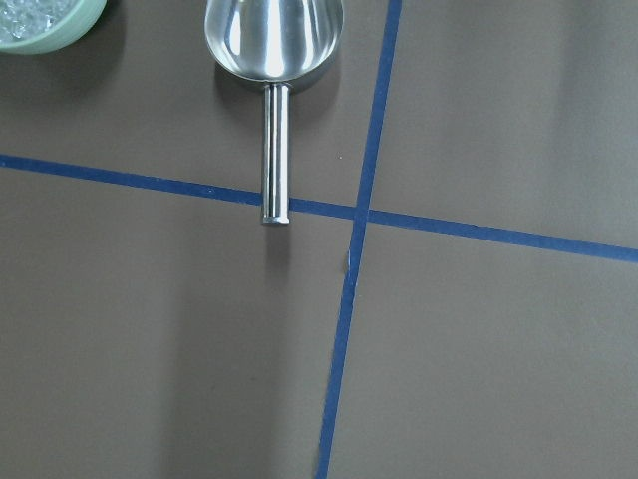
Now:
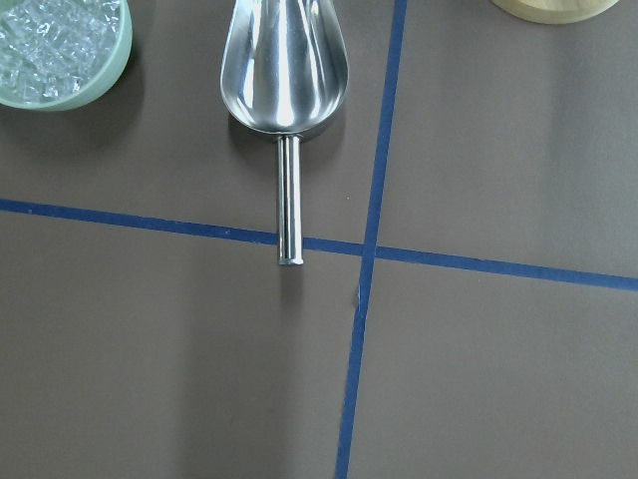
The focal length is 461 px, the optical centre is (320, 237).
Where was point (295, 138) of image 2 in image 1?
[284, 87]
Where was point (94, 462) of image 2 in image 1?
[68, 427]
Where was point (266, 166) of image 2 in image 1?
[254, 121]
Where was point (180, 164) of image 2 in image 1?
[163, 116]
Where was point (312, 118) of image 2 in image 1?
[304, 68]
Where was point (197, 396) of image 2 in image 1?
[177, 362]
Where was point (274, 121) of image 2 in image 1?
[262, 70]
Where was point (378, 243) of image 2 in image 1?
[371, 207]
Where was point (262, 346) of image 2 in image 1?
[246, 312]
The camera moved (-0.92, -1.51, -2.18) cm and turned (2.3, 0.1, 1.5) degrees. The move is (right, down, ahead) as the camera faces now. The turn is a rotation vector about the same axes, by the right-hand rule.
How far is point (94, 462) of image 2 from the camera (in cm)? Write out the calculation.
In image 1: (68, 427)
Lens distortion: small
With the camera's turn undone = (68, 427) rotated by (-2.3, -0.1, -1.5) degrees = (68, 456)
Disparity in x = 68 - 94 = -26 px
Pixels from centre = 68 - 320 = -252 px
Depth = (focal length * move right - pixels from centre * move ahead) / disparity = (461 * (-0.92) - (-252) * (-2.18)) / (-26) = (-424.12 - 549.36) / (-26) = -973.48 / (-26) = 37.4 cm
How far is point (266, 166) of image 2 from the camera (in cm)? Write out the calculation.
In image 1: (254, 121)
Lens distortion: small
With the camera's turn undone = (254, 121) rotated by (-2.3, -0.1, -1.5) degrees = (251, 142)
Disparity in y = 142 - 166 = -24 px
Pixels from centre = 142 - 237 = -95 px
Depth = (focal length * move down - pixels from centre * move ahead) / disparity = (461 * (-1.51) - (-95) * (-2.18)) / (-24) = (-696.11 - 207.1) / (-24) = -903.21 / (-24) = 37.6 cm
